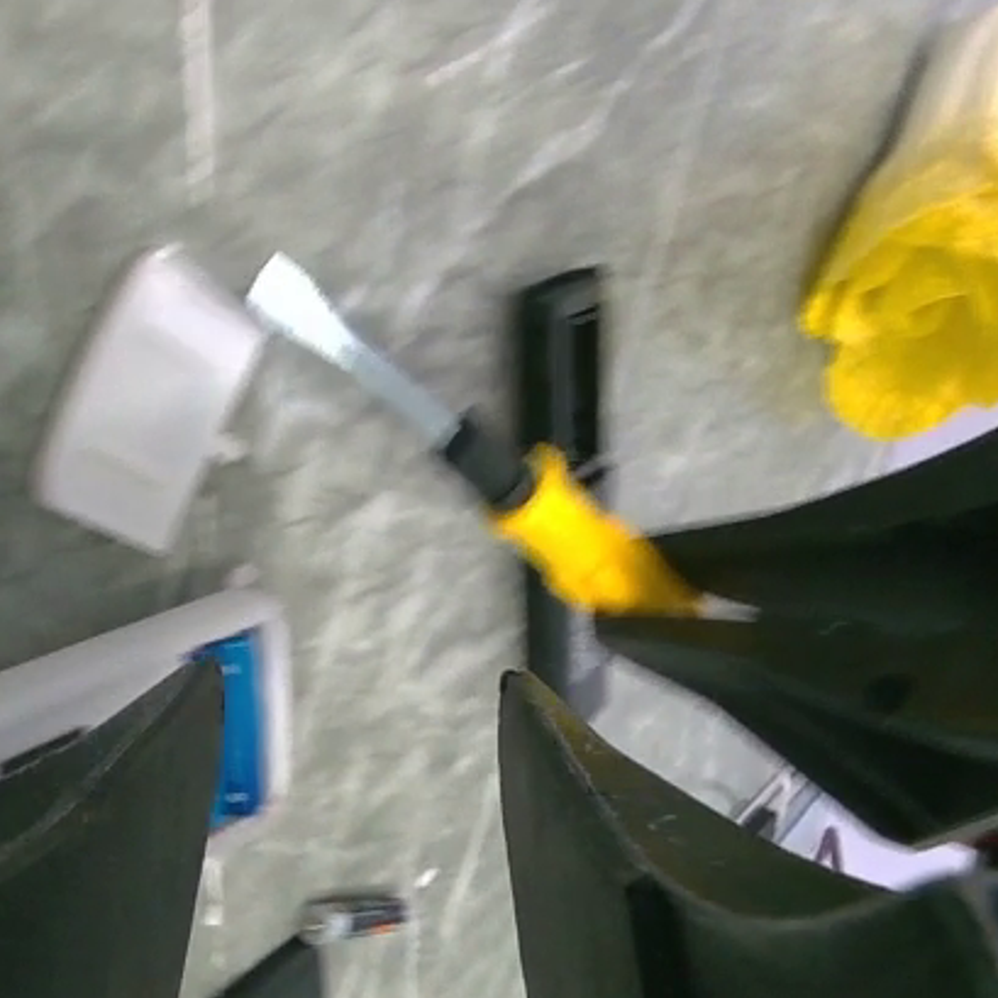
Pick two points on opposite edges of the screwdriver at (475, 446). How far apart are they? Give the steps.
Actual size ≈ 10.9 cm
Opposite edges: (272, 257), (652, 611)
Size in the image = √((652 - 272)² + (611 - 257)²) = 519 px
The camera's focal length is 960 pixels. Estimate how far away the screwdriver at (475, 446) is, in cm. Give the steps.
Depth = focal length × actual size / size in the image = 960 × 10.9 / 519 = 20.2 cm
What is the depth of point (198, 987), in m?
0.23
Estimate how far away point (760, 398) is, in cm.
42.2
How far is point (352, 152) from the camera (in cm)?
19.9
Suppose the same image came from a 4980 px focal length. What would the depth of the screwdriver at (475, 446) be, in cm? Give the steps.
Depth = focal length × actual size / size in the image = 4980 × 10.9 / 519 = 104.6 cm
